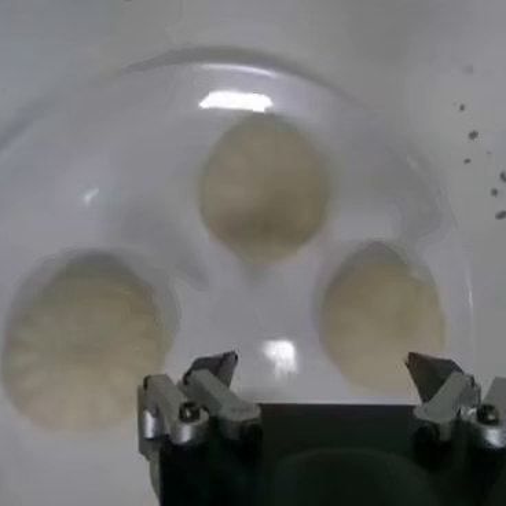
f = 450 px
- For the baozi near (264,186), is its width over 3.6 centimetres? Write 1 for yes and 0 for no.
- 1
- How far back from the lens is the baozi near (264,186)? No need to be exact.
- 28 centimetres.
